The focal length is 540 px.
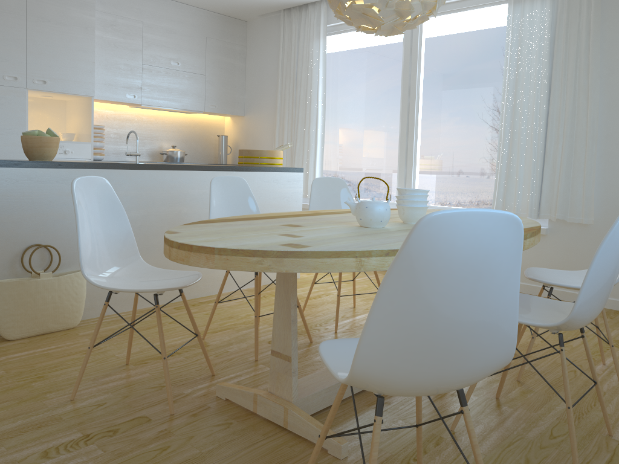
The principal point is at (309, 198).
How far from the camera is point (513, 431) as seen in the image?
2024 millimetres

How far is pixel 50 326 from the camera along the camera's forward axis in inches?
116

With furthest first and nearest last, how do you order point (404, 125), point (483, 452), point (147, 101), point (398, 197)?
point (147, 101) > point (404, 125) > point (398, 197) > point (483, 452)

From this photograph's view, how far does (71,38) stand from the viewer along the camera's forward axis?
4824 mm

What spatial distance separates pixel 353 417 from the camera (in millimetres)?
2087

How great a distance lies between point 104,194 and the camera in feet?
7.86

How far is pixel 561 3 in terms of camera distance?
4026 millimetres

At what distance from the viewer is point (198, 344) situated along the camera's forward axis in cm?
286

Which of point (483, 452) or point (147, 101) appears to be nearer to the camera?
point (483, 452)

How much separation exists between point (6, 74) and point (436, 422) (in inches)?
169

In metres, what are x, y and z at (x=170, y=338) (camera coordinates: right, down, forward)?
(-0.77, 0.77, 2.94)

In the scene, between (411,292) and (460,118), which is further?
(460,118)

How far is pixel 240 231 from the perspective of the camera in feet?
6.48

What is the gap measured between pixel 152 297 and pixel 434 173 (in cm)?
276

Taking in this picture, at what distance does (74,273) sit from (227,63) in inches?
155

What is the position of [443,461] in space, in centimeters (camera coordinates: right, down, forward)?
(45, 88, 180)

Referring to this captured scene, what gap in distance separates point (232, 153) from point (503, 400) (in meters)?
5.07

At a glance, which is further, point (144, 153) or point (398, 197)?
point (144, 153)

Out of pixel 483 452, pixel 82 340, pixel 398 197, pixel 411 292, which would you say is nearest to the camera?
pixel 411 292

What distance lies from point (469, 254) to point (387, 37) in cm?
451

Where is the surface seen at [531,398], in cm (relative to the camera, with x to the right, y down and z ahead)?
(96, 87, 232)

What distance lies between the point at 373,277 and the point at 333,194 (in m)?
1.40

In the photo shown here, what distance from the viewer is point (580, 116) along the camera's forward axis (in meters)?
3.96
